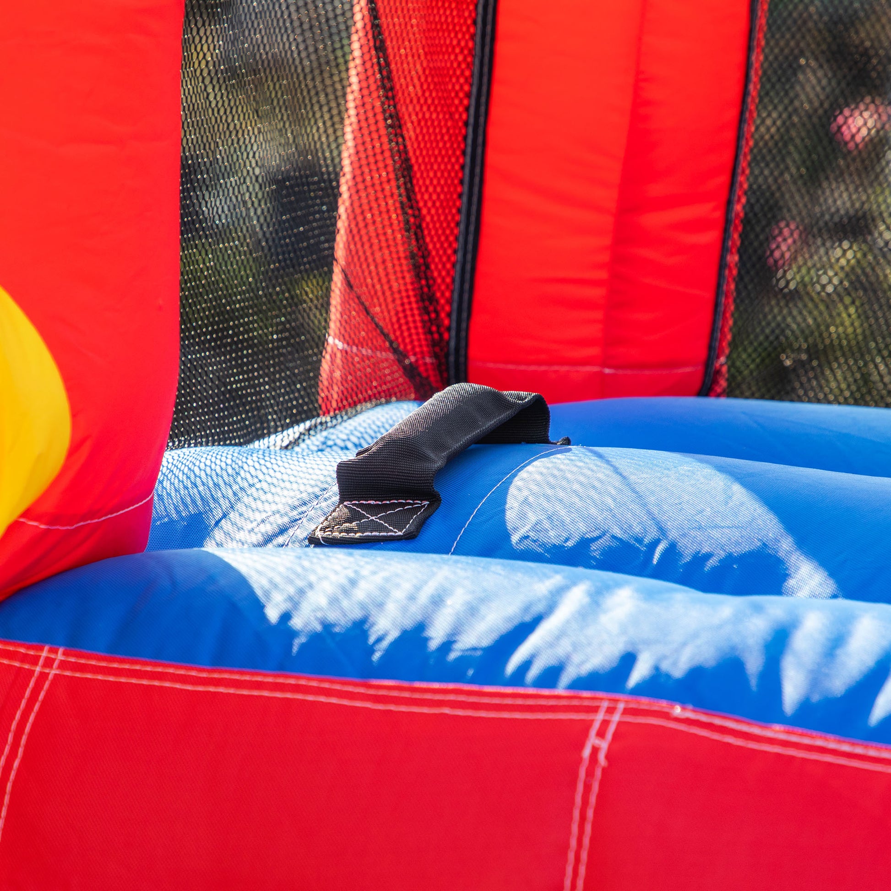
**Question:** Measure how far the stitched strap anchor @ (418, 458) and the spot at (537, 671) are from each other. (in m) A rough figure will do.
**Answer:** 0.20 meters.

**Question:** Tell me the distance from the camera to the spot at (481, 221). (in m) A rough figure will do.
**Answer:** 1.09 meters.

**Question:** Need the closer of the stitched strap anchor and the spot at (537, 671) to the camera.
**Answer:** The spot at (537, 671).

